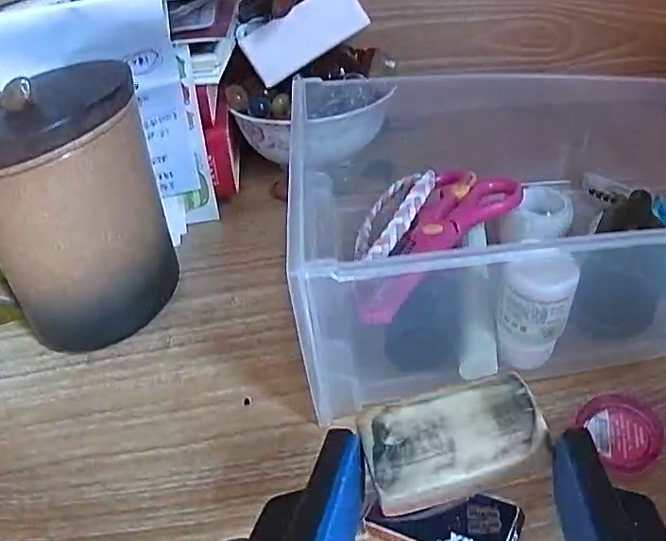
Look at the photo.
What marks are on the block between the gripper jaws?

dark, blackish smudges

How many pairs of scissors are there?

one

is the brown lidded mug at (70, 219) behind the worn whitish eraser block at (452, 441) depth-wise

yes

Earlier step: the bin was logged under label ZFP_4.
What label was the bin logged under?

ZFP_4

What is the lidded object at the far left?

a brown canister

